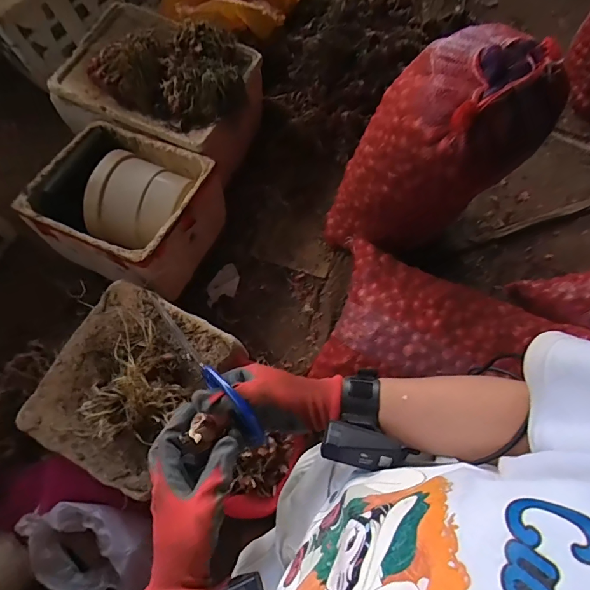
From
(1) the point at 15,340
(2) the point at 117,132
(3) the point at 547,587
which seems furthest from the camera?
(1) the point at 15,340

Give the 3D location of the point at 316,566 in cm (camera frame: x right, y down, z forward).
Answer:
(1.7, 21.0, 31.0)

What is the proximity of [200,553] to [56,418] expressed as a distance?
0.893 metres

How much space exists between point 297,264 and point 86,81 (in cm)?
97.4

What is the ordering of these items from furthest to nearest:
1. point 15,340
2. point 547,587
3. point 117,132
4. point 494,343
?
1. point 15,340
2. point 117,132
3. point 494,343
4. point 547,587

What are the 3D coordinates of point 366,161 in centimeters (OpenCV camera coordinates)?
(20.6, -38.5, 115.2)

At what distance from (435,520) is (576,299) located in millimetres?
1623

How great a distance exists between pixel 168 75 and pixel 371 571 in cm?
143.1

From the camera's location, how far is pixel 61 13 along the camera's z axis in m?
1.549

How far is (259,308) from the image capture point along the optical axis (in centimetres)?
151.3

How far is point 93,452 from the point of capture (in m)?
1.018

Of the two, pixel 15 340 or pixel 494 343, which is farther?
pixel 15 340

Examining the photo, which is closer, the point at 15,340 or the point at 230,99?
the point at 230,99

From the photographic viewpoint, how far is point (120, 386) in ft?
3.125

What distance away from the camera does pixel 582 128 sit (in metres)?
2.284

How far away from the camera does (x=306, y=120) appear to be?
1.624m

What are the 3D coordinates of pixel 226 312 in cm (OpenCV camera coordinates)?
(-25.3, 6.5, 148.2)

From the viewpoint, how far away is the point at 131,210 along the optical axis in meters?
1.225

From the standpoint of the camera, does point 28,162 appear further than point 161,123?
Yes

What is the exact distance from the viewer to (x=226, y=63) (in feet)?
4.212

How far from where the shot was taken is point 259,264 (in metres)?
1.580

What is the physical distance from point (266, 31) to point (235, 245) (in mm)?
917

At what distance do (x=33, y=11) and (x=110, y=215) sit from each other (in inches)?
36.73
